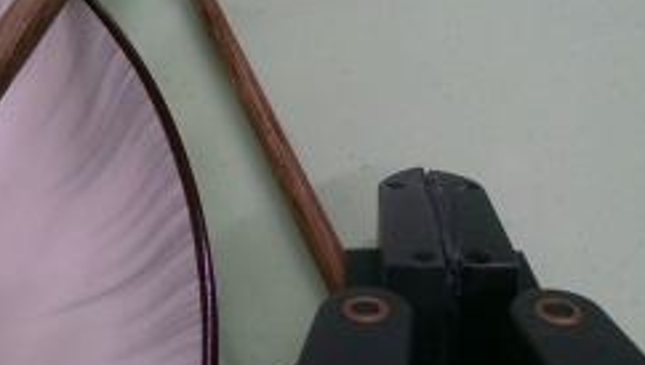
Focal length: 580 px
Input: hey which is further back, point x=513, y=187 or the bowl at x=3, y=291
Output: point x=513, y=187
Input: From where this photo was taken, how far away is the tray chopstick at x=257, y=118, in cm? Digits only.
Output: 11.9
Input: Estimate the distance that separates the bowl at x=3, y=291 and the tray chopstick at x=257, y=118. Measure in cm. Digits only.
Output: 5.4
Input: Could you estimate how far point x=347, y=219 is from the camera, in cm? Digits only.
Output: 11.3
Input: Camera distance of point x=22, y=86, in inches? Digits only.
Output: 4.0
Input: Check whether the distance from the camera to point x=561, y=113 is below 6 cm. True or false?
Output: false
